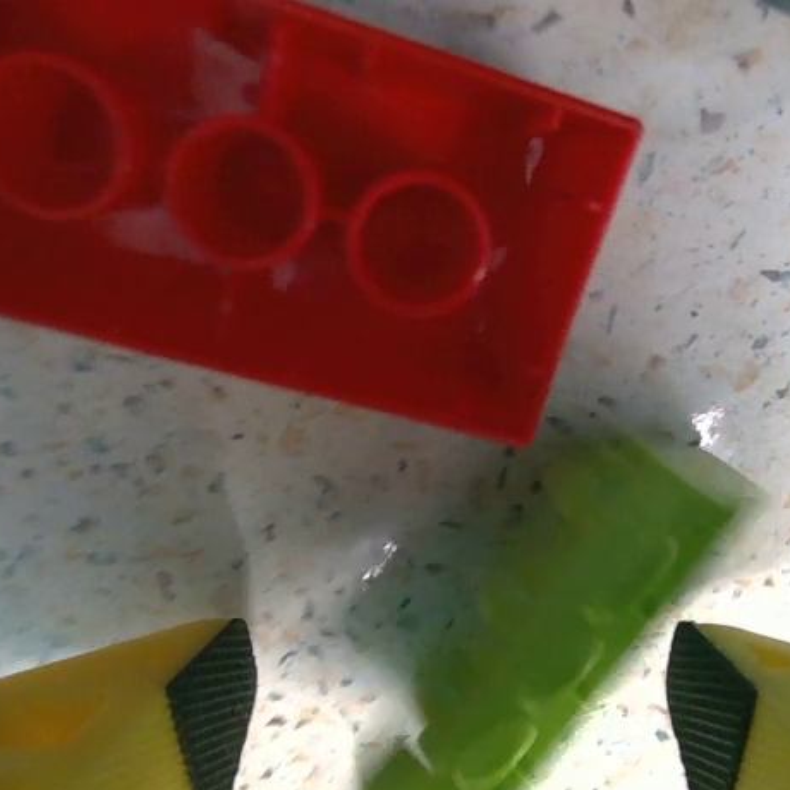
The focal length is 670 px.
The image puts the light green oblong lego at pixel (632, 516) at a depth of 3.3 inches.
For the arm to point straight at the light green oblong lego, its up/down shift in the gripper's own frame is 0.9 inches up.
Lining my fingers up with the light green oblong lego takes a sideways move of 0.8 inches right.
